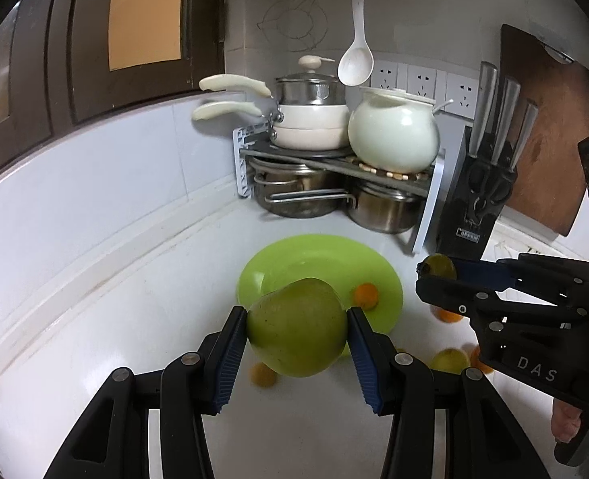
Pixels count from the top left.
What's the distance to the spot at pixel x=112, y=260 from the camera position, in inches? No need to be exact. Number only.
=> 14
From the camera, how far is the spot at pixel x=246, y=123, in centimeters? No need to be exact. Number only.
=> 52
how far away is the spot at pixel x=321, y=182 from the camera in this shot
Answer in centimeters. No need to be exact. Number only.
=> 45
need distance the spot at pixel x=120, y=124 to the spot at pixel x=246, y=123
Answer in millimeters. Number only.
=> 290
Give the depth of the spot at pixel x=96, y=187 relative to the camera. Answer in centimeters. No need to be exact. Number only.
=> 30
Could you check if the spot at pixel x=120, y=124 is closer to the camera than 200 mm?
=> nope
